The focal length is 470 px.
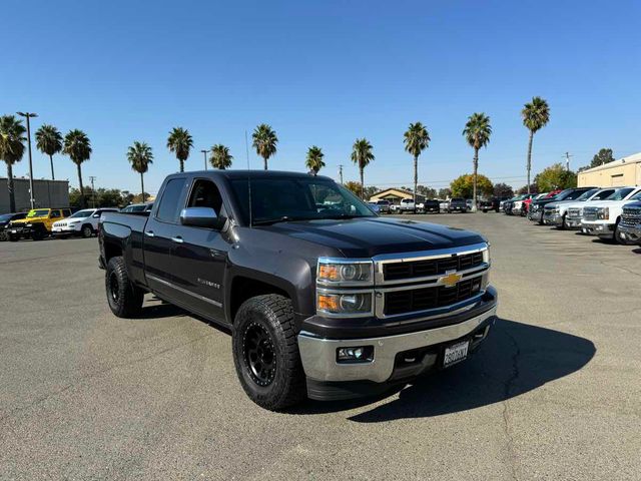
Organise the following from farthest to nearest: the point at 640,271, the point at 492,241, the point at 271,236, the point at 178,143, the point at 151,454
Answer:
the point at 178,143 > the point at 492,241 > the point at 640,271 > the point at 271,236 > the point at 151,454

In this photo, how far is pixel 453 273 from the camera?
3.52m

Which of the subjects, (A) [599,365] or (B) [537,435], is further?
(A) [599,365]

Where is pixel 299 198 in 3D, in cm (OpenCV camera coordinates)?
(-21, -42, 471)

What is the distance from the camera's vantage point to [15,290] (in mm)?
9203

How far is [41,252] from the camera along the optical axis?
1781 centimetres

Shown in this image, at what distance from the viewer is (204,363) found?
4754 millimetres

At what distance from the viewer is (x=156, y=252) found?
5.40m

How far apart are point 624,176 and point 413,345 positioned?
56.3 m

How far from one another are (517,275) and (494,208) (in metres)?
43.8

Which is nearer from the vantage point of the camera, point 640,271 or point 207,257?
point 207,257

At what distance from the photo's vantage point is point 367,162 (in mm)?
66500

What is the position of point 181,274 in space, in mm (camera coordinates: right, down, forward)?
(-1439, 348, 4871)

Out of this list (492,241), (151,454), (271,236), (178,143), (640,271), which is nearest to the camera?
(151,454)

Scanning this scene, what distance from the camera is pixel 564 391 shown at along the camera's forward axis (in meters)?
3.98

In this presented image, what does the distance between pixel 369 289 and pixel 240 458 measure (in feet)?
4.49

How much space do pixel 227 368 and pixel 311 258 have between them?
197 cm

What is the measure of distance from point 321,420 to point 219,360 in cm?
167

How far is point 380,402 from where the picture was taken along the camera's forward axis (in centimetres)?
382

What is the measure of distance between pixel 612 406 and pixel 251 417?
9.22 ft

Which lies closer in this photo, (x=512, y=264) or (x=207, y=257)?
(x=207, y=257)

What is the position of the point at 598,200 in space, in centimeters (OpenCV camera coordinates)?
(1020, -145, 1723)

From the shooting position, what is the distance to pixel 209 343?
5383 mm
